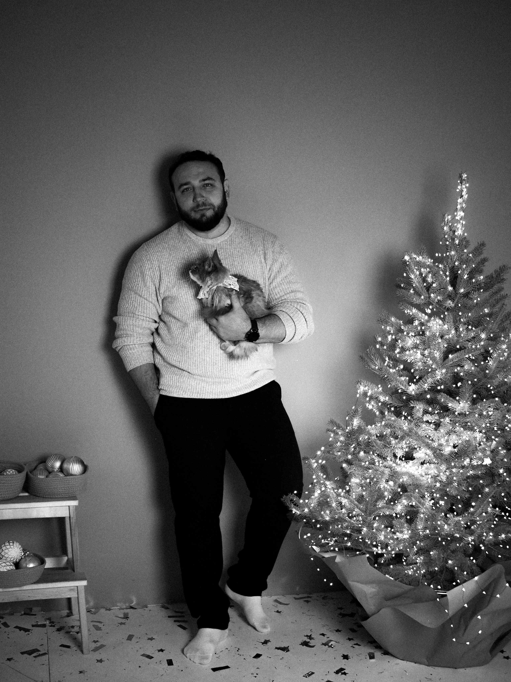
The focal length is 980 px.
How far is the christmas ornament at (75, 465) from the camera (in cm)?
346.0
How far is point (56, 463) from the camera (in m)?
3.455
